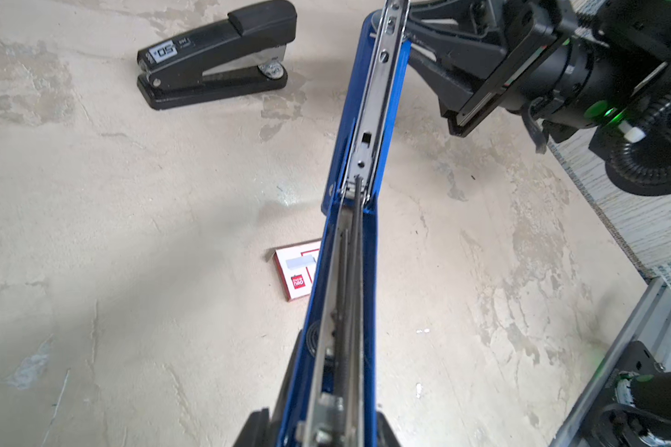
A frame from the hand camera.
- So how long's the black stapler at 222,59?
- 0.139 metres
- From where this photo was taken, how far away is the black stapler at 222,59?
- 0.275 metres
